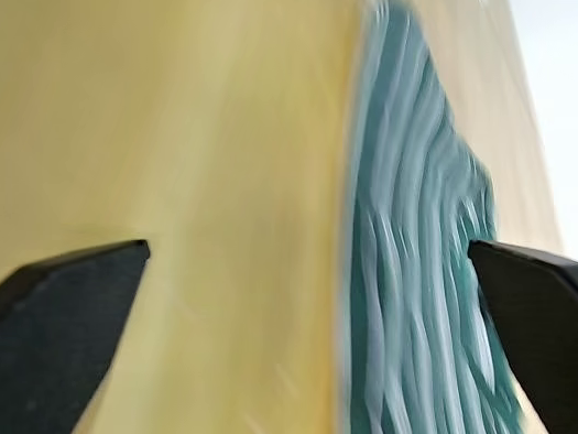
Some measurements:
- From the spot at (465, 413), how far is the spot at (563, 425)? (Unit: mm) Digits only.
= 210
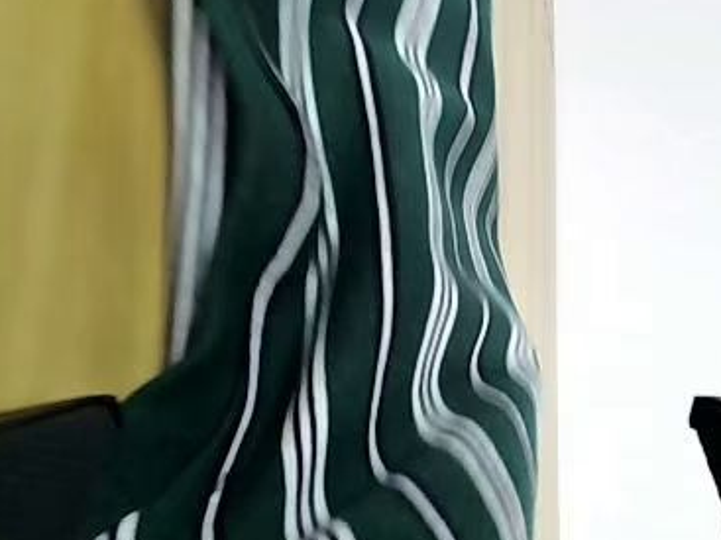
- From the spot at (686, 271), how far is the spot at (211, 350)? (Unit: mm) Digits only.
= 621
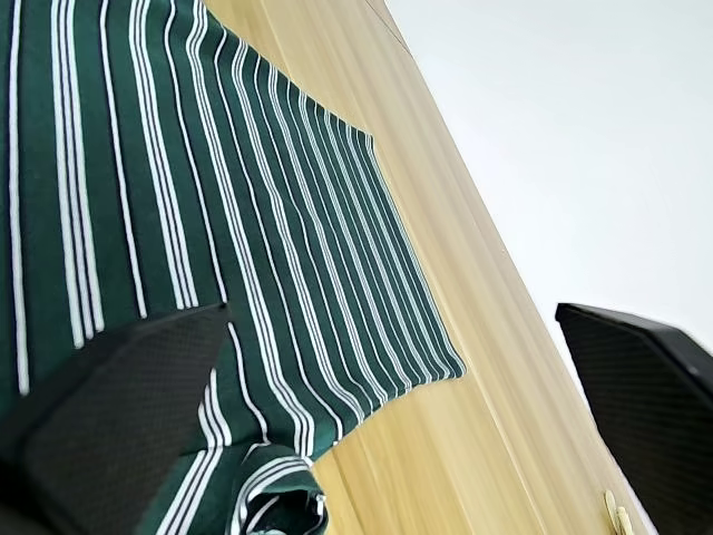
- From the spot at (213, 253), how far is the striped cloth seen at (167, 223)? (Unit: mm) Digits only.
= 25
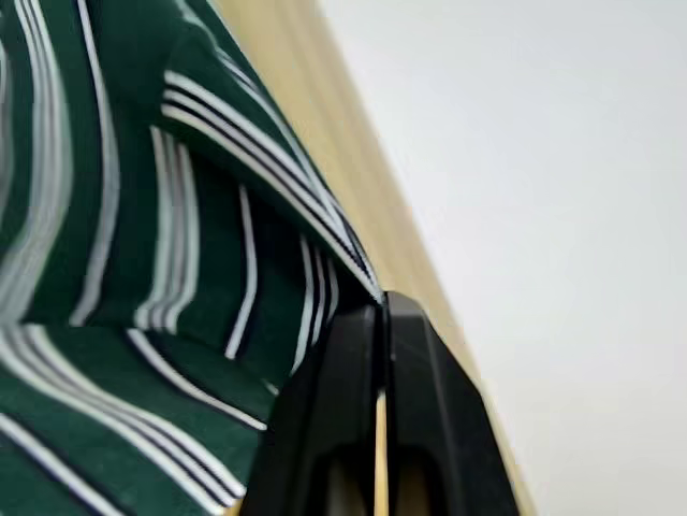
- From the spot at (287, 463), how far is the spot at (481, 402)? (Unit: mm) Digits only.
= 37
